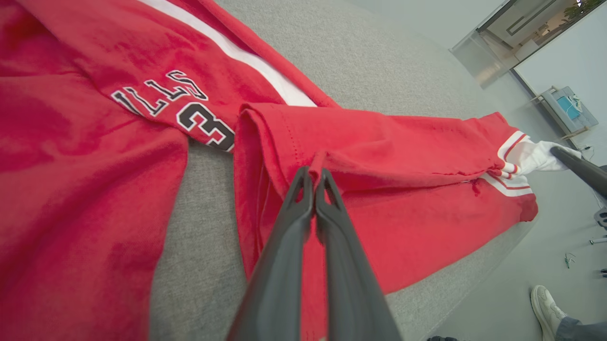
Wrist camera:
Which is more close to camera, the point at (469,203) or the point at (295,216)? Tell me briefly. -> The point at (295,216).
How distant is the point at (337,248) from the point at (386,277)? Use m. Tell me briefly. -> About 0.120 metres, straight-line.
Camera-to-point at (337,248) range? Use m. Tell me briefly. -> Depth: 0.067 metres.
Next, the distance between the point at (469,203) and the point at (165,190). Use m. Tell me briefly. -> Estimated: 0.286 metres.
